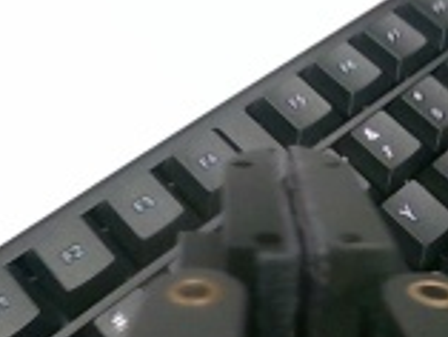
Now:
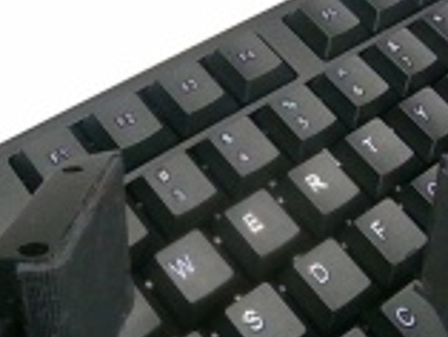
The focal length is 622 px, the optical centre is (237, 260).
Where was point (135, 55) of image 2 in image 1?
[86, 154]
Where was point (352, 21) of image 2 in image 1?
[323, 108]
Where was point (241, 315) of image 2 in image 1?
out of view
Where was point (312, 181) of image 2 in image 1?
hidden
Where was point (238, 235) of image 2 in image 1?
out of view
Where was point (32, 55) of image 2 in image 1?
out of view
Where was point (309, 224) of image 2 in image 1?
out of view
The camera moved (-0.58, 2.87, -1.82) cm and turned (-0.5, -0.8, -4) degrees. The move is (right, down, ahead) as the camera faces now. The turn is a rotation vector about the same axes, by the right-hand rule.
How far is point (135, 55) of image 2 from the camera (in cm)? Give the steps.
Same point in image 1: (86, 154)
Lens distortion: small
Without the rotation = (86, 154) rotated by (0.5, 0.8, 4) degrees = (103, 139)
Disparity in y = 139 − 55 = 84 px
Pixels from centre = 139 − 260 = -121 px
Depth = (focal length × move down − pixels from centre × move ahead) ÷ disparity = (622 × 2.87 − (-121) × (-1.82)) ÷ 84 = (1785.14 − 220.22) ÷ 84 = 1564.92 ÷ 84 = 18.6 cm
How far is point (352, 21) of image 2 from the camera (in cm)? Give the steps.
Same point in image 1: (323, 108)
Lens distortion: small
Without the rotation = (323, 108) rotated by (0.5, 0.8, 4) degrees = (343, 109)
Disparity in y = 109 − 21 = 88 px
Pixels from centre = 109 − 260 = -151 px
Depth = (focal length × move down − pixels from centre × move ahead) ÷ disparity = (622 × 2.87 − (-151) × (-1.82)) ÷ 88 = (1785.14 − 274.82) ÷ 88 = 1510.32 ÷ 88 = 17.2 cm
